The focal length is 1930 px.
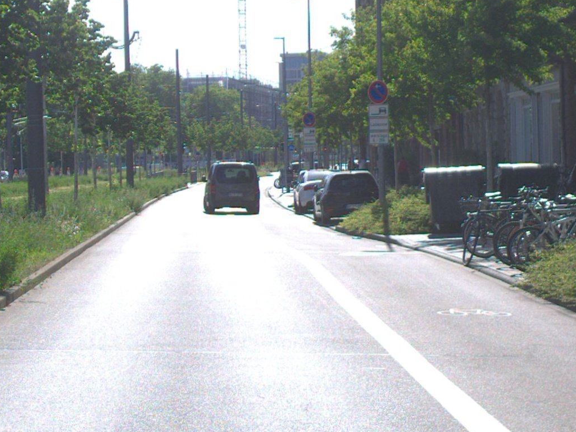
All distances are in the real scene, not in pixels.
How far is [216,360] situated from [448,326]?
14.2ft

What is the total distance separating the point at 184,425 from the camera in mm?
11757

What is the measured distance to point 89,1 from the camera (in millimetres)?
44201

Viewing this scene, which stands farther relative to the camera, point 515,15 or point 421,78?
point 421,78

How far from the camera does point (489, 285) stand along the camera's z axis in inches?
1016

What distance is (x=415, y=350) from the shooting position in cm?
1678

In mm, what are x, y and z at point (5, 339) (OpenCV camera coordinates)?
(-2510, 1085, 17049)

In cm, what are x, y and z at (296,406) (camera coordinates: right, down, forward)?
(5, 124, 1264)

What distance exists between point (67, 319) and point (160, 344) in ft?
9.09

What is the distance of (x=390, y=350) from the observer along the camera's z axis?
16.8m

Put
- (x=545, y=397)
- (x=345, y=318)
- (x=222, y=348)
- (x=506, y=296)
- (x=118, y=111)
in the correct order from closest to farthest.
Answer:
(x=545, y=397)
(x=222, y=348)
(x=345, y=318)
(x=506, y=296)
(x=118, y=111)

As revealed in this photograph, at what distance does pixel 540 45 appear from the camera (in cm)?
4198

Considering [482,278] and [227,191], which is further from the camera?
[227,191]

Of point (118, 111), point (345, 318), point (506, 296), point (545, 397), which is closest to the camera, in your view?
point (545, 397)

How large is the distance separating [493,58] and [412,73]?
11.2 meters

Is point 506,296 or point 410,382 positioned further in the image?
point 506,296

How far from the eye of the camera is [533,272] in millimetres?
27633

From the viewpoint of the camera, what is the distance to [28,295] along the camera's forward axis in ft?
71.2

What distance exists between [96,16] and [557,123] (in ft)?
81.8

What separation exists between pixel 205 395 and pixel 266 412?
907 millimetres

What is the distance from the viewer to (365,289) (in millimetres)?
24666

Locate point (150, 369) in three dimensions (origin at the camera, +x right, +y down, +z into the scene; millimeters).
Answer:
(-1065, 1184, 14902)

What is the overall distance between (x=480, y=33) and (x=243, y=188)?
1024 inches
